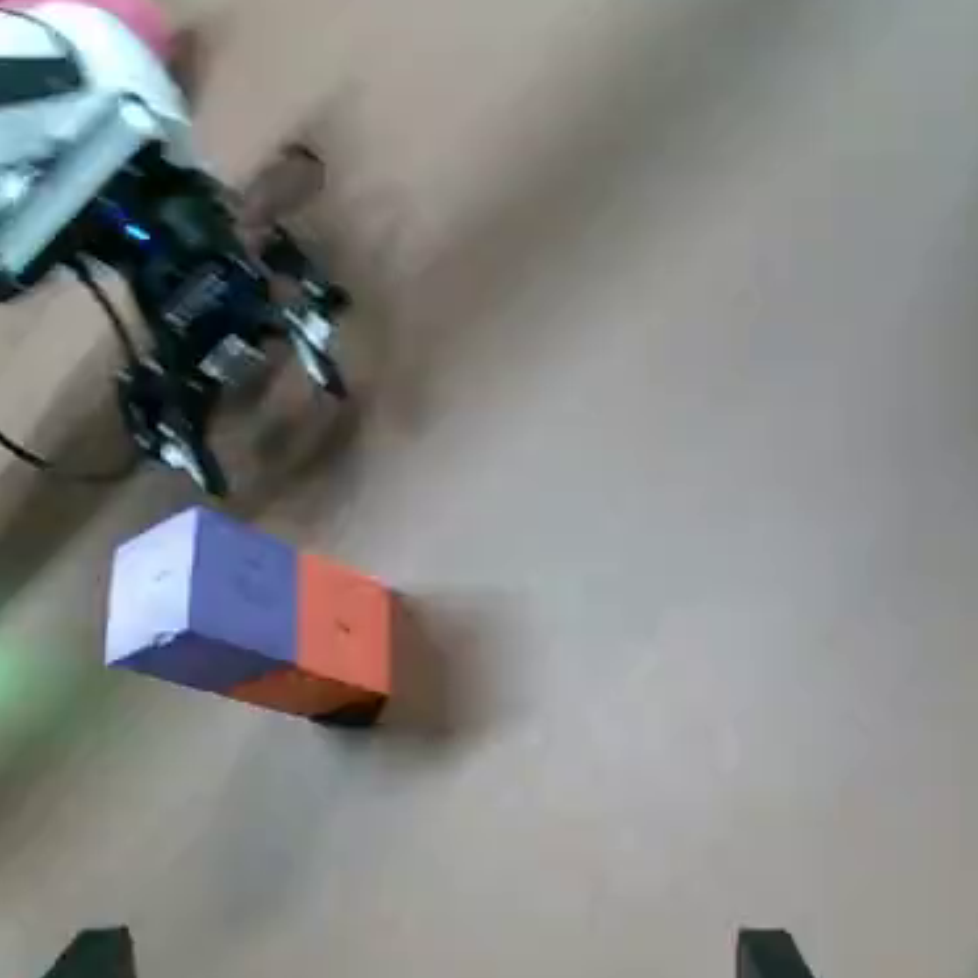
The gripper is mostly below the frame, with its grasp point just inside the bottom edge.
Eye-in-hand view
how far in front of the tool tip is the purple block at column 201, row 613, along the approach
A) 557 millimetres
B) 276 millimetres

B

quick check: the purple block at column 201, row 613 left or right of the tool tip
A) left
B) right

A

